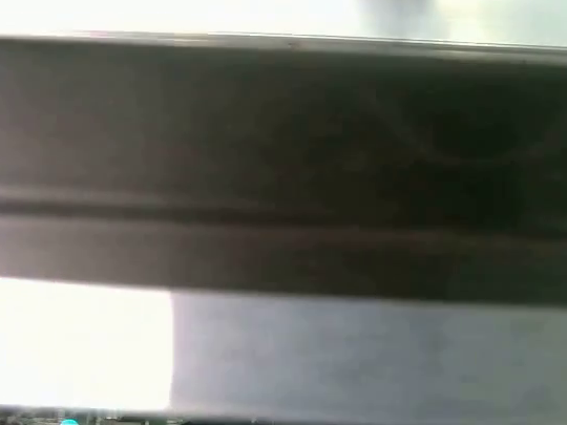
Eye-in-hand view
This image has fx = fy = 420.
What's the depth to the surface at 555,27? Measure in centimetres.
20.1cm
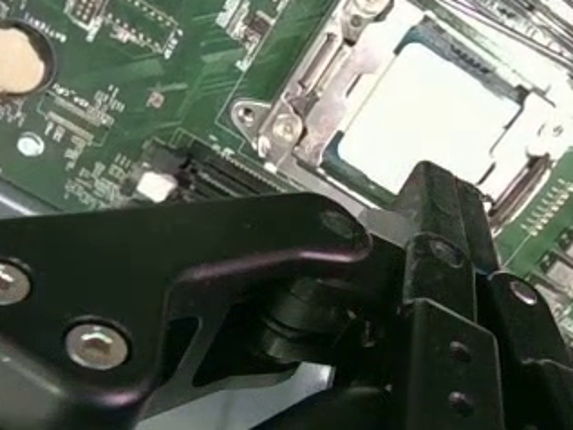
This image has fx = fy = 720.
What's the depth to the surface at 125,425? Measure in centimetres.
7.2cm
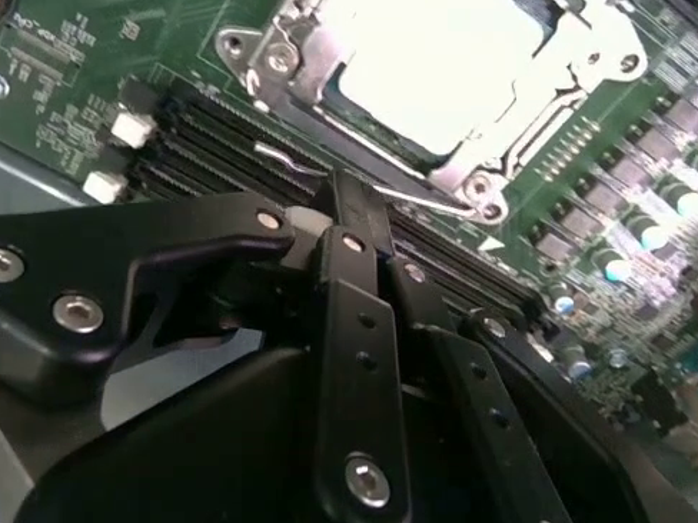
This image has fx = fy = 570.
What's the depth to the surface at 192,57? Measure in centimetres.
15.3cm
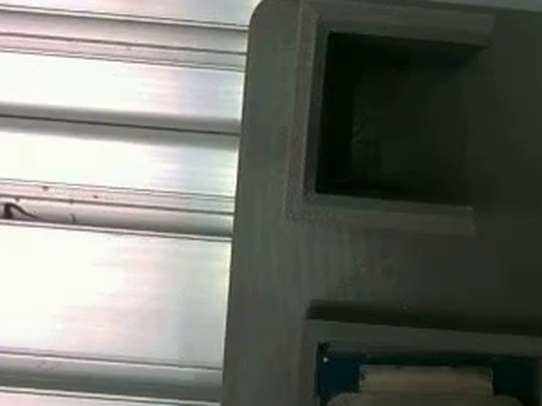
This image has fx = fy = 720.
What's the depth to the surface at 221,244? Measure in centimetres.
17.1cm
